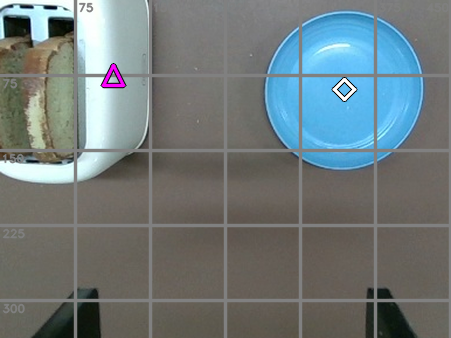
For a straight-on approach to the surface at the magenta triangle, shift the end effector 137 mm to the left and 87 mm up.
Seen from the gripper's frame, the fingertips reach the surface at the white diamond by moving 114 mm to the right, 73 mm up and 428 mm forward.
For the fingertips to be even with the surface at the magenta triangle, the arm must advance 289 mm.
